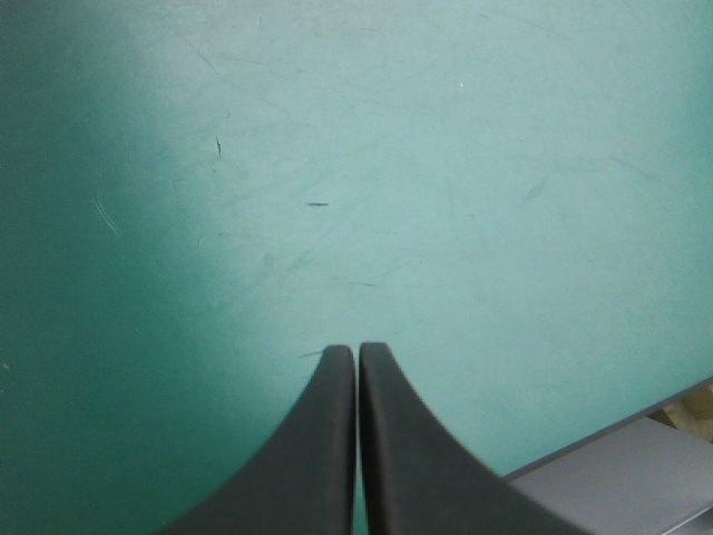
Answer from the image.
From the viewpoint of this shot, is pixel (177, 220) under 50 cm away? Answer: Yes.
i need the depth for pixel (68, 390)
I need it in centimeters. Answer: 20.7 cm.
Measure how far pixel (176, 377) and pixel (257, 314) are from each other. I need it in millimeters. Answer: 39 mm.
